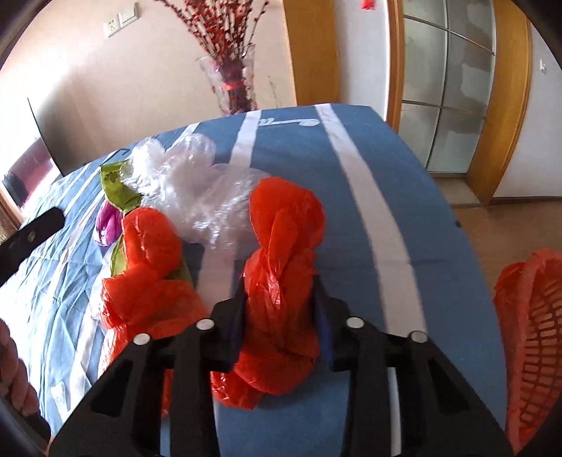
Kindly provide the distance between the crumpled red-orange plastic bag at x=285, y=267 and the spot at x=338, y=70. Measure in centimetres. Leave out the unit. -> 76.8
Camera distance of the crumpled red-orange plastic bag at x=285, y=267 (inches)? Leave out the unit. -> 4.1
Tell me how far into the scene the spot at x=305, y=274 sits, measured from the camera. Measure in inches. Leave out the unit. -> 4.2
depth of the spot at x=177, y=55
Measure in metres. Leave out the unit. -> 0.527
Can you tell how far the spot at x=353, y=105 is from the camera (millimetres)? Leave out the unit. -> 356
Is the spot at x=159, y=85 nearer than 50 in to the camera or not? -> Yep.
